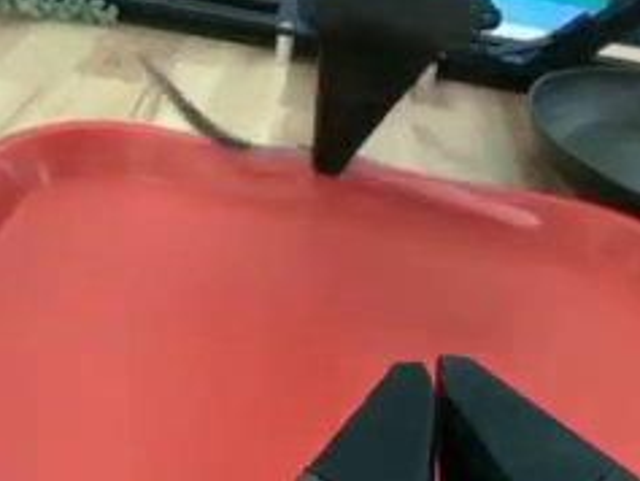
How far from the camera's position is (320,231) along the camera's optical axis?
0.426m

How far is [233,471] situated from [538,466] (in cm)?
22.4

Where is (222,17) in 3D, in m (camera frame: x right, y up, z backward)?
(-0.071, 0.163, -0.645)

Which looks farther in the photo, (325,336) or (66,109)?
(66,109)

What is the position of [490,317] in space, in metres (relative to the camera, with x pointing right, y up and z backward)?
(0.076, -0.034, -0.387)

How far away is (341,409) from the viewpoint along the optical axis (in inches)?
12.62

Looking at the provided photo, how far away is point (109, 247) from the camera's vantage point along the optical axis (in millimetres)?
386

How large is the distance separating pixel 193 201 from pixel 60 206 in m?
0.062

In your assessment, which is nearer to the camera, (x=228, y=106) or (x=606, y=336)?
(x=606, y=336)

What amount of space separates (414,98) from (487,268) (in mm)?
221

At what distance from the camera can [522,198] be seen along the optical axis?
430 millimetres

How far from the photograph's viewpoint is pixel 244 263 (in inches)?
15.47

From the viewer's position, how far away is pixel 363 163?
0.440 m

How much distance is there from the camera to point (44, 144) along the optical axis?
1.354 feet

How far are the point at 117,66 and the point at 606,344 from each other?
35.4 cm

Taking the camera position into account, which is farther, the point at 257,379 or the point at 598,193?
the point at 598,193

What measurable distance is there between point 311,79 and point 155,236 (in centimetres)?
24.8

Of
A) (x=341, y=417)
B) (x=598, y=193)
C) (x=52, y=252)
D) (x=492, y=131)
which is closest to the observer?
(x=341, y=417)

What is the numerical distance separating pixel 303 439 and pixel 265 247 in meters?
0.123

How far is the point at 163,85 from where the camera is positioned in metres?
0.555

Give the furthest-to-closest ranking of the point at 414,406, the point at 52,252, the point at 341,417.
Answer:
the point at 52,252 > the point at 341,417 > the point at 414,406

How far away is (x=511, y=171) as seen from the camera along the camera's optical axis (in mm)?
536

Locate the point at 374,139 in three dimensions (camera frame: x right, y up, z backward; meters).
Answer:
(0.034, 0.063, -0.542)
